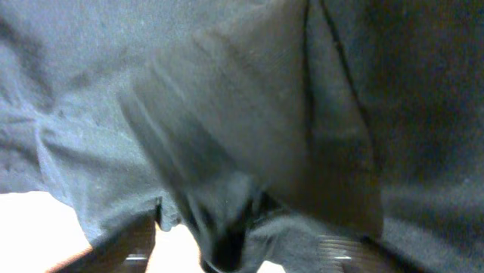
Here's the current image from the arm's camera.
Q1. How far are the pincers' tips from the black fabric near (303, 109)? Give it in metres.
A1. My estimate: 0.057 m.

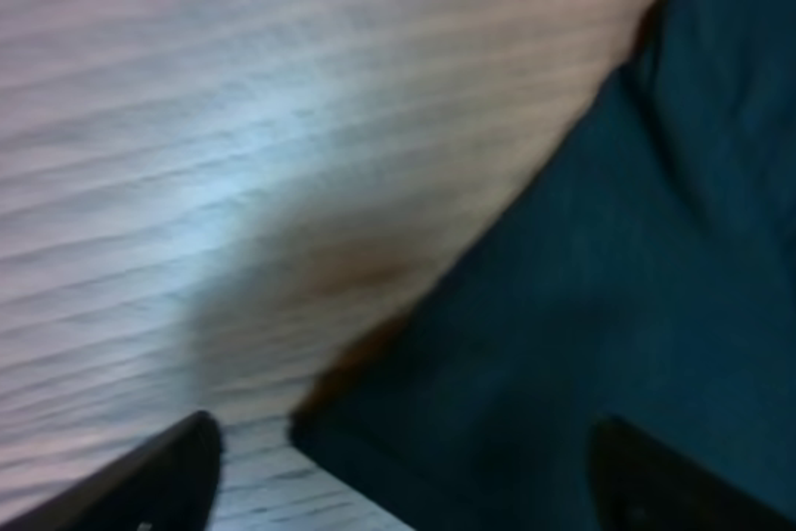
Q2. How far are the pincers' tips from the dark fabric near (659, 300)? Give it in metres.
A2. My estimate: 0.107 m.

